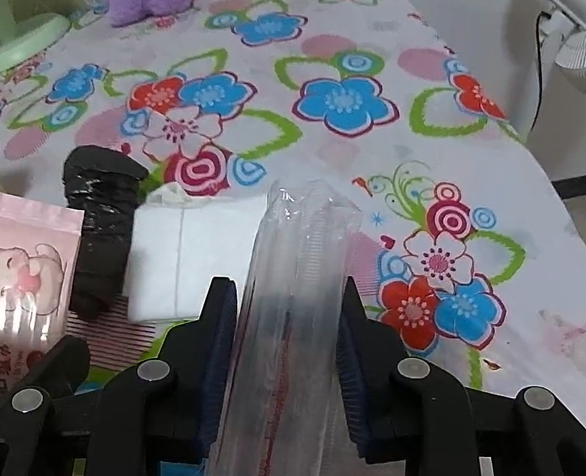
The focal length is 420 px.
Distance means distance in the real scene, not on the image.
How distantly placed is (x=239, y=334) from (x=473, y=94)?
0.296 metres

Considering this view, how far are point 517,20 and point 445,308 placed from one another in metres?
0.744

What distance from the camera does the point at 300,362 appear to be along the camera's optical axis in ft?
0.338

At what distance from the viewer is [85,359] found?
133 millimetres

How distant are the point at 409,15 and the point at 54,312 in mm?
457

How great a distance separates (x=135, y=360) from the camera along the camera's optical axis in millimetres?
193

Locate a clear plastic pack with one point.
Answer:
(291, 331)

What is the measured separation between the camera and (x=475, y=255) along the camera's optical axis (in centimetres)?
21.5

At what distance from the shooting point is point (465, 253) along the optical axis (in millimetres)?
216

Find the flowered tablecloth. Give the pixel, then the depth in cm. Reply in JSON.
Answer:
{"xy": [353, 100], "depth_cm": 31.3}

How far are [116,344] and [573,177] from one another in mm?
1292

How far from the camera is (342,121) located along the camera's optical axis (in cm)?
29.6

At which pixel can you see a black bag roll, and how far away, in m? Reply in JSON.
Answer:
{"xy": [98, 222], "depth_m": 0.220}

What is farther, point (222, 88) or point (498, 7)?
point (498, 7)

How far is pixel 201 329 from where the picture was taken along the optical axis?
0.319ft

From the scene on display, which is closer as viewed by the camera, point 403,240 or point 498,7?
point 403,240

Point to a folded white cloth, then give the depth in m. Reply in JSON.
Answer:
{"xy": [193, 256], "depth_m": 0.205}

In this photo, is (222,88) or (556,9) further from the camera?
(556,9)

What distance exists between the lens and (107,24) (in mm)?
493

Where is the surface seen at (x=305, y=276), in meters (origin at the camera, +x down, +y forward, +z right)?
(0.010, 0.112, 0.003)

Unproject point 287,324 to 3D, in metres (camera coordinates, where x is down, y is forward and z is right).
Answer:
(0.022, 0.107, -0.001)
